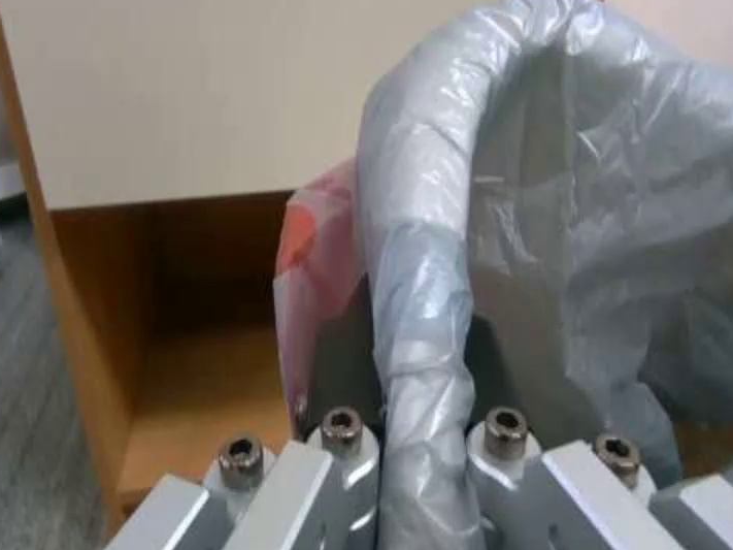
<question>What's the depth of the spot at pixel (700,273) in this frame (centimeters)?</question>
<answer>about 16.8 centimeters</answer>
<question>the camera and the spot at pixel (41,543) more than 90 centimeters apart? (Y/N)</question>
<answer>N</answer>
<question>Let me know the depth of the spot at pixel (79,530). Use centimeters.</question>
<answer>about 48.6 centimeters</answer>
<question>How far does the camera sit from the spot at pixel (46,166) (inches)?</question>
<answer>about 12.4 inches</answer>
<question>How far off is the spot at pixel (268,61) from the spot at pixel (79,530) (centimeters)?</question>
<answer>about 40.4 centimeters</answer>
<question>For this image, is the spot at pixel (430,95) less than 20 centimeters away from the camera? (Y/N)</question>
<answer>Y</answer>
